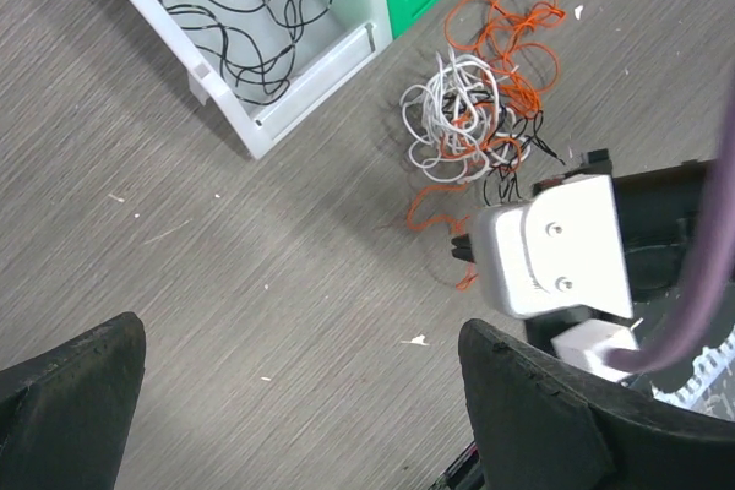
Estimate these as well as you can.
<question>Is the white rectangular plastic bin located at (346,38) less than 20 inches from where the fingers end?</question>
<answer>yep</answer>
